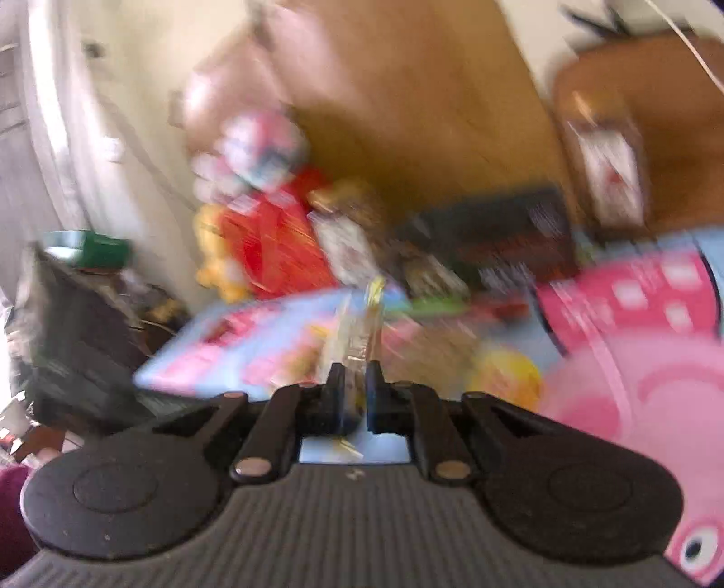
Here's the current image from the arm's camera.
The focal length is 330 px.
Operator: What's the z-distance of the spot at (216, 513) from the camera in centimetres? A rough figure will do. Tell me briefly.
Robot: The spot at (216, 513) lies at roughly 4 cm from the camera.
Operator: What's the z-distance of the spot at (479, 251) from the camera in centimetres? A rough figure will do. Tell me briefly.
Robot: The spot at (479, 251) lies at roughly 31 cm from the camera.
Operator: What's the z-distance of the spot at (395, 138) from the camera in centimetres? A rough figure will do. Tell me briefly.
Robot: The spot at (395, 138) lies at roughly 50 cm from the camera.
